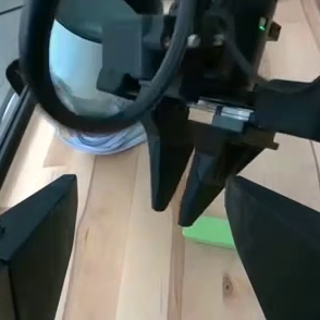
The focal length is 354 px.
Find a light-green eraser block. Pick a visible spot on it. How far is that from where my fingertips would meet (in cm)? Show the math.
Where the fingertips would meet: at (152, 189), depth: about 11.0 cm
Light-green eraser block: at (209, 231), depth: about 30.9 cm
Forward = object depth - fingertip depth = 30.9 - 11.0 = 19.9 cm
Right of the fingertips: about 6.9 cm
Down from the fingertips: about 7.2 cm
Total distance = sqrt(forward^2 + right^2 + down^2) = sqrt(19.9^2 + 6.9^2 + 7.2^2) = 22.3 cm
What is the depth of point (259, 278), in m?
0.09
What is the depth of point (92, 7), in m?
0.38
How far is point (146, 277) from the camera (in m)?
0.31
